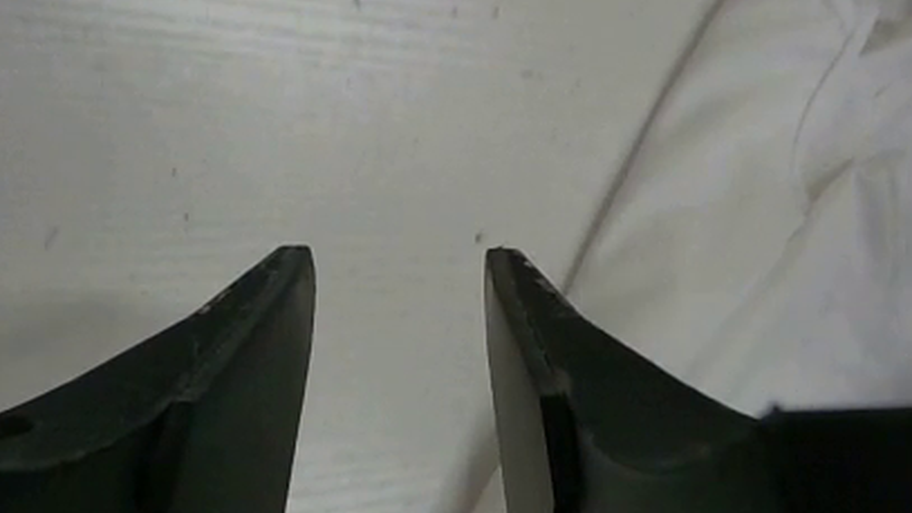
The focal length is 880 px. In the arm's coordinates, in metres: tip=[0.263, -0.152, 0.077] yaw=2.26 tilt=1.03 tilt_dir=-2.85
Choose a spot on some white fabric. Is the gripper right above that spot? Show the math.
White fabric: pixel (805, 227)
Where the gripper would land: (246, 250)
Offset right in the image ≈ 0.214 m
Offset up in the image ≈ 0.001 m
Image right, in the arm's axes = (cos(yaw), sin(yaw)) = (cos(2.26), sin(2.26)) = (-0.636, 0.772)
Image up, in the arm's axes = (-sin(yaw), cos(yaw)) = (-0.772, -0.636)
Move = offset right · image right + offset up · image up = 0.214 · (-0.636, 0.772) + 0.001 · (-0.772, -0.636) = (-0.137, 0.165) m
Target = tip + move = (0.263, -0.152) + (-0.137, 0.165) = (0.126, 0.013) m
Distance to move = √((-0.137)² + 0.165²) = 0.214 m
Lined up (within 0.02 m)? 0.214 ≥ 0.02, so no
